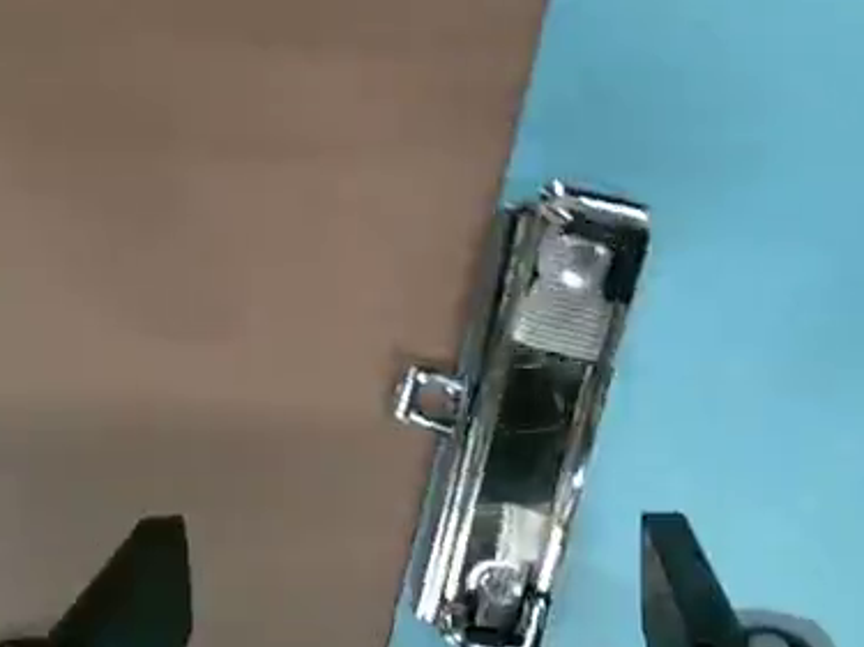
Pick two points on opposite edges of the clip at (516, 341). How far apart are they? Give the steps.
True span ≈ 9.5 cm
Edges: (439, 631), (559, 184)
Apparent span = √((559 − 439)² + (631 − 184)²) = 463 px
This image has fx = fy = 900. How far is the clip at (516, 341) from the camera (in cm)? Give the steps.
Depth = focal length × true span ÷ apparent span = 900 × 9.5 ÷ 463 = 18.5 cm
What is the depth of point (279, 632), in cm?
18.9
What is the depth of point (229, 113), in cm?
17.0
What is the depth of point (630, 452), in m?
0.181
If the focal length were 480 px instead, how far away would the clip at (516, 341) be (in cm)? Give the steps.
Depth = focal length × true span ÷ apparent span = 480 × 9.5 ÷ 463 = 9.8 cm
